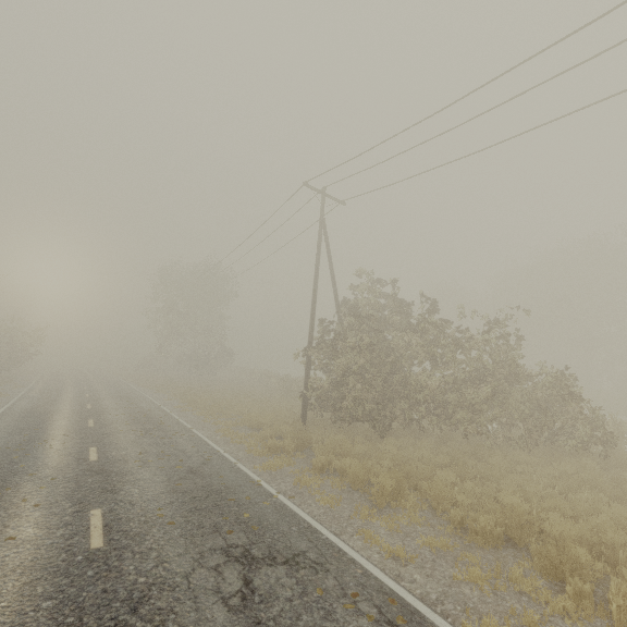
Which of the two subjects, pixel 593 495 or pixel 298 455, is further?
pixel 298 455

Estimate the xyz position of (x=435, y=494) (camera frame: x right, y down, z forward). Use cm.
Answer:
(282, 419, 816)

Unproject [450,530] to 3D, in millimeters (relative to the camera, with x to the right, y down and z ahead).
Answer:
(2683, 4275, 6972)

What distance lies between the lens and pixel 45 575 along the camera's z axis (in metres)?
4.73

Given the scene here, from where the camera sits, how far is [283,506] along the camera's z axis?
7.49m

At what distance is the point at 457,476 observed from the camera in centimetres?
1002

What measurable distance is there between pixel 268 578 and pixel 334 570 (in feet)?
3.33

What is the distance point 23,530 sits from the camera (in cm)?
584

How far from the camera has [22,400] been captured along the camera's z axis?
20.2 meters

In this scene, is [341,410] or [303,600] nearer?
[303,600]

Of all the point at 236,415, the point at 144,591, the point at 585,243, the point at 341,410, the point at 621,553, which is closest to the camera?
the point at 144,591

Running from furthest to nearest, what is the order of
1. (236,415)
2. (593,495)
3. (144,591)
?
(236,415)
(593,495)
(144,591)

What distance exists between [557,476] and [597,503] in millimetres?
2514

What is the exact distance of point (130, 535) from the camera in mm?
5846

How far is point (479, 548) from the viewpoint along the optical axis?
21.4 ft

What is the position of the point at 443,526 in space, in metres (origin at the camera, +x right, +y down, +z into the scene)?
(2.69, 4.41, 7.33)

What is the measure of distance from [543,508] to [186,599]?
772cm

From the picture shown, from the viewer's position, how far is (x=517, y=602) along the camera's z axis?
510 centimetres

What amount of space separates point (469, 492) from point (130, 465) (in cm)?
886

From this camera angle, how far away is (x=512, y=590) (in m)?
5.36

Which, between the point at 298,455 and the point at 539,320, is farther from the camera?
the point at 539,320
